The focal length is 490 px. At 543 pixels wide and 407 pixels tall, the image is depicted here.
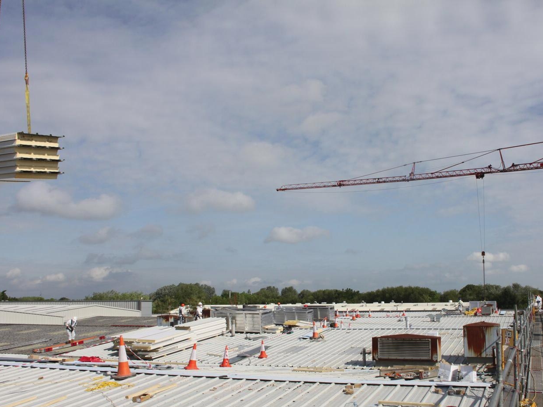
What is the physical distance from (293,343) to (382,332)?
5608 millimetres

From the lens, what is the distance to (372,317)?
35632 millimetres

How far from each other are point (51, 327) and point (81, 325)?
262 cm

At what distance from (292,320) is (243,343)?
6924 millimetres

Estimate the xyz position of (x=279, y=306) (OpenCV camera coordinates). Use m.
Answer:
(0.66, 8.15, 39.22)

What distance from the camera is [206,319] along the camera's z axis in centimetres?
2581

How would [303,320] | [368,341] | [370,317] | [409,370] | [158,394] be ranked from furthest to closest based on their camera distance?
[370,317]
[303,320]
[368,341]
[409,370]
[158,394]

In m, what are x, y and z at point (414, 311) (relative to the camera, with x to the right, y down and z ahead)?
(12.91, 9.73, 44.57)

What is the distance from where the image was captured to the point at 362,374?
48.4ft

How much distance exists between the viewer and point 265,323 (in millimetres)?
27373

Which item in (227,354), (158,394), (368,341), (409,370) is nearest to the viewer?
(158,394)

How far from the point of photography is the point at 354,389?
11.1 metres

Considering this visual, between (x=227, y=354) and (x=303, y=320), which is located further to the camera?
(x=303, y=320)

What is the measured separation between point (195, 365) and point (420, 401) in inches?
266

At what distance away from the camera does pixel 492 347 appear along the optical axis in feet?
50.5

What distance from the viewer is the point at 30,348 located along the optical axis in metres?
23.2

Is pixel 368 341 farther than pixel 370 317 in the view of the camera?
No

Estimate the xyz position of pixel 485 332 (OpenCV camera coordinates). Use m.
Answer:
(6.69, 4.05, 15.48)

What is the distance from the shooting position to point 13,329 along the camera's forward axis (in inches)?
1375

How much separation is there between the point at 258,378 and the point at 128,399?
3.19 metres

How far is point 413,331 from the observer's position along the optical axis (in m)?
25.5

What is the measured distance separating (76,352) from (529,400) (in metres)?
18.4

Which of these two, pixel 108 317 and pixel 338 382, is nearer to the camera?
pixel 338 382
